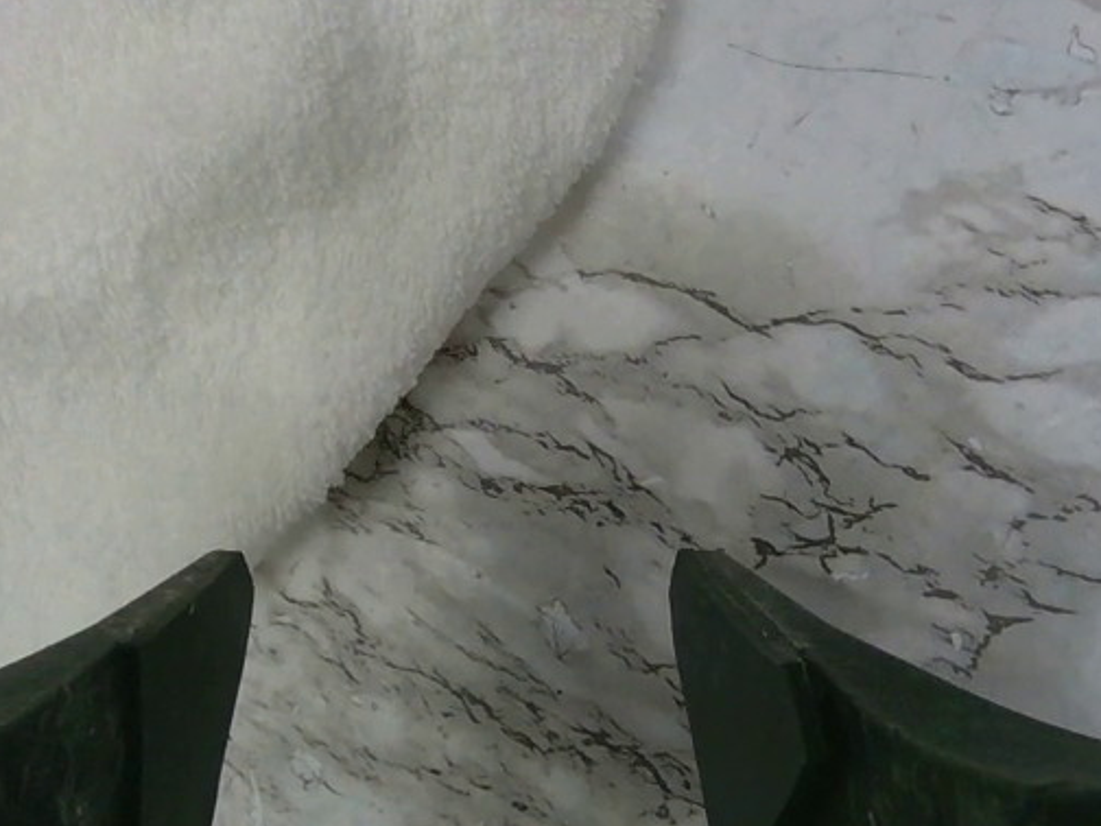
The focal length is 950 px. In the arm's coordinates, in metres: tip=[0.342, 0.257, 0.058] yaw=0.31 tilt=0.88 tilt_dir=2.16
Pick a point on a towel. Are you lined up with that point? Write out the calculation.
Towel: at (57, 195)
Spot straight below the gripper: (535, 535)
Error right in the picture ~ -0.079 m
Error up in the picture ~ 0.065 m
Picture right, in the arm's axes = (cos(yaw), sin(yaw)) = (cos(0.31), sin(0.31)) = (0.952, 0.305)
Picture up, in the arm's axes = (-sin(yaw), cos(yaw)) = (-0.305, 0.952)
Move = error right * picture right + error up * picture up = -0.079 * (0.952, 0.305) + 0.065 * (-0.305, 0.952) = (-0.095, 0.038) m
Target = tip + move = (0.342, 0.257) + (-0.095, 0.038) = (0.247, 0.295) m
Distance to move = sqrt((-0.095)**2 + 0.038**2) = 0.102 m
Lined up (within 0.02 m)? 0.102 >= 0.02, so no
